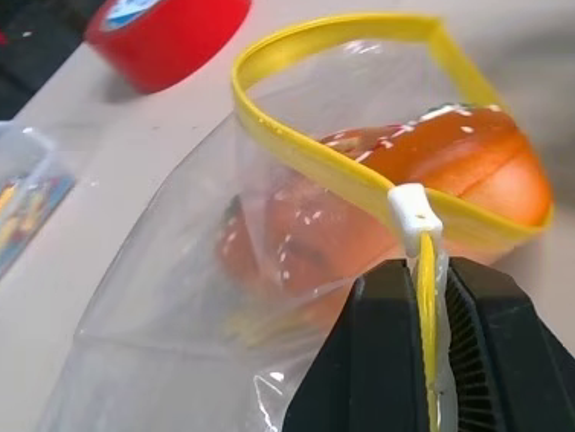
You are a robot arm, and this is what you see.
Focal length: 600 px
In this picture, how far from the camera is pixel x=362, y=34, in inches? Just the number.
7.0
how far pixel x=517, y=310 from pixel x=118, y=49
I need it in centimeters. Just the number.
38.5
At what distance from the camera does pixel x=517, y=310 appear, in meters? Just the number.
0.071
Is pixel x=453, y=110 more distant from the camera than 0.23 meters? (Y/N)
N
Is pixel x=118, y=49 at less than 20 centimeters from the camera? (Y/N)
N
